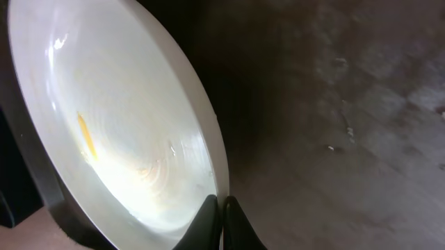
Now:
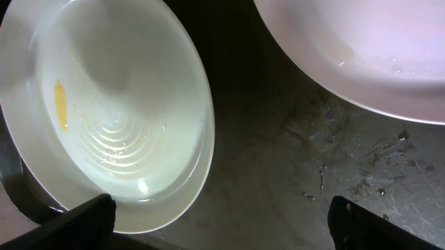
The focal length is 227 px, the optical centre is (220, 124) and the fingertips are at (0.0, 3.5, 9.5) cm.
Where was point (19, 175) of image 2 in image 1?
[63, 202]
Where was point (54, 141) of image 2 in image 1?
[90, 171]
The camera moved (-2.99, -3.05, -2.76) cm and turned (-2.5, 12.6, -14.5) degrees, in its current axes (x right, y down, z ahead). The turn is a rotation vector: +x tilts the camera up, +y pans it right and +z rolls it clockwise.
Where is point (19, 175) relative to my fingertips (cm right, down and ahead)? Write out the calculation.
Same point in image 1: (63, 202)
Lens distortion: small
Corrected for the turn = (63, 202) rotated by (2.5, -12.6, 14.5) degrees = (-41, 150)
Shift in x = -41 - 19 = -60 px
Pixels from centre = -41 - 220 = -261 px
Depth = (focal length · move right - pixels from centre · move ahead) / shift = (227 · (-2.99) - (-261) · (-2.76)) / (-60) = (-678.73 - 720.36) / (-60) = -1399.09 / (-60) = 23.3 cm
Right of the camera ≈ -21.0 cm
Down from the camera ≈ 5.4 cm
Offset = (right, down, depth) - fingertips = (-21.0, 5.4, 23.3) - (0.0, 3.5, 9.5) = (-21.0, 1.9, 13.8) cm
Between the fingers? no
